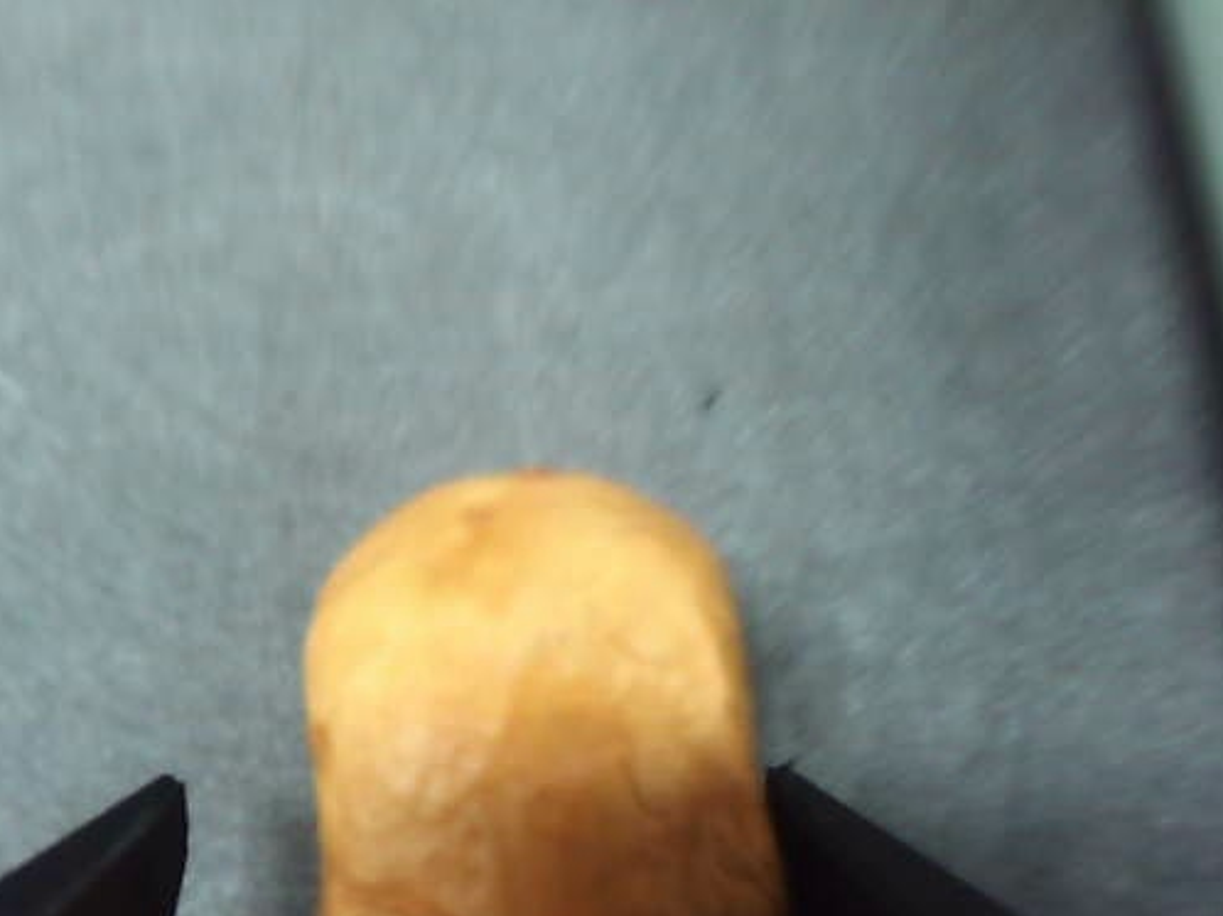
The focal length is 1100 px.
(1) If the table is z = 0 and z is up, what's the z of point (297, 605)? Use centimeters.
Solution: 0.0cm
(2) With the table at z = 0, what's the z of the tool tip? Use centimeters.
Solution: 2.6cm
